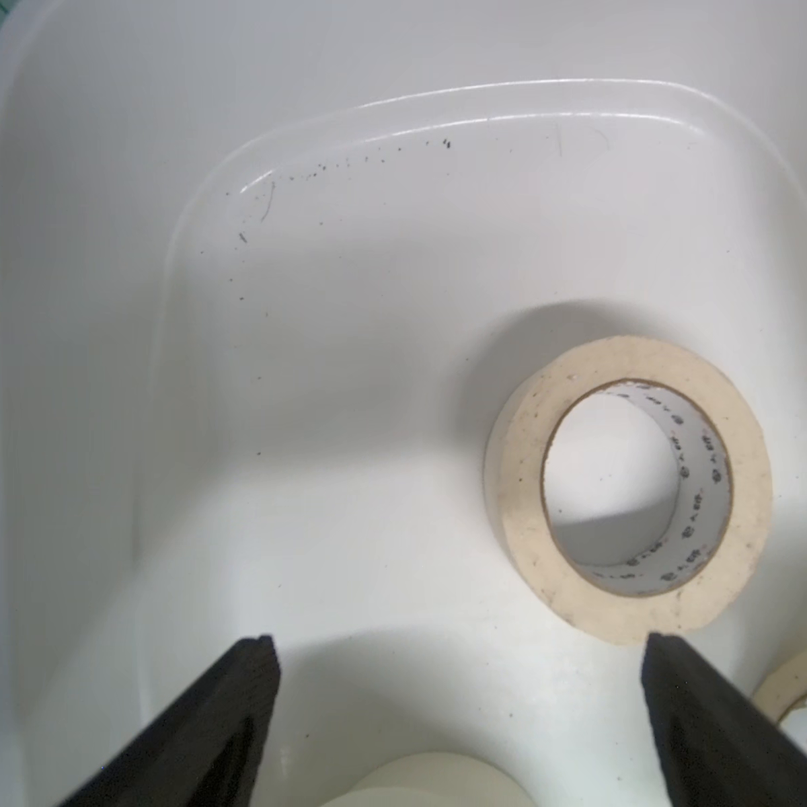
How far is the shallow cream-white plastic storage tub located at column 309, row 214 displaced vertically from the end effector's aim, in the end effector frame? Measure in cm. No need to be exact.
7 cm up
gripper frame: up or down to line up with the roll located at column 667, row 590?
down
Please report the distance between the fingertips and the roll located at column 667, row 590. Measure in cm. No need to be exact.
about 11 cm
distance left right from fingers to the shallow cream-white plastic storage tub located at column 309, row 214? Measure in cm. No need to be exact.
7 cm to the left
